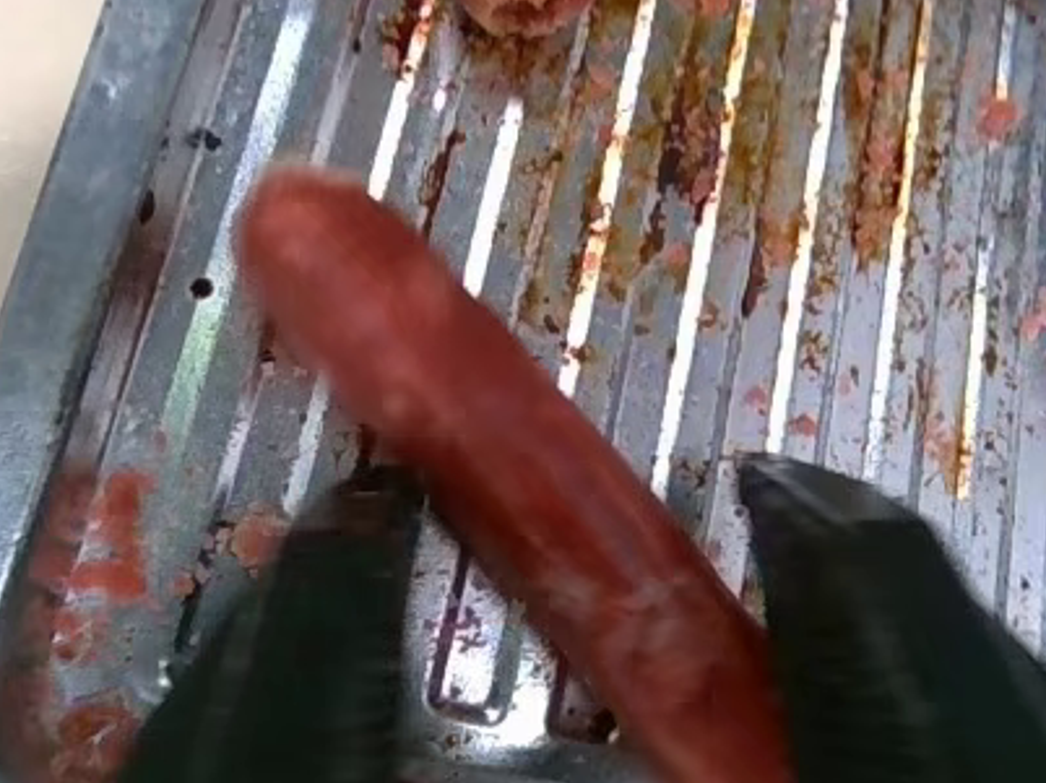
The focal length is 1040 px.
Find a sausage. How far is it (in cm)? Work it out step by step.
Position in the image: (534, 542)
Opposite edges: (519, 606), (652, 493)
Span in the image = √((652 − 519)² + (606 − 493)²) = 175 px
Physical span ≈ 1.7 cm
Distance from the camera = focal length × physical span ÷ span in the image = 1040 × 1.7 ÷ 175 = 10.1 cm
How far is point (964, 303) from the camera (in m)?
0.127
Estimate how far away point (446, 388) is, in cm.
9.8
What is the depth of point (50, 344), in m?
0.098
